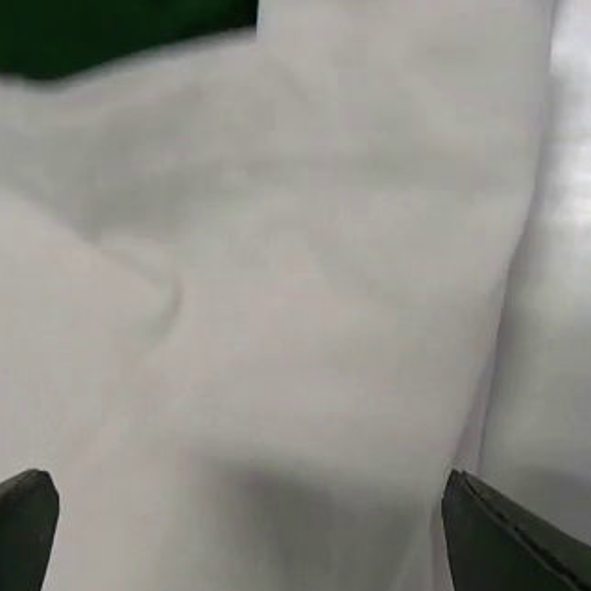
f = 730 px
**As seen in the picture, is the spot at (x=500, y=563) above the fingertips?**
No

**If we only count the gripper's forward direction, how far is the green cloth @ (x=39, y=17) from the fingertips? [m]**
0.152 meters

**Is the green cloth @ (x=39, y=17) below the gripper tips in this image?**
No

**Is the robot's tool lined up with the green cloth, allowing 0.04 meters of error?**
No

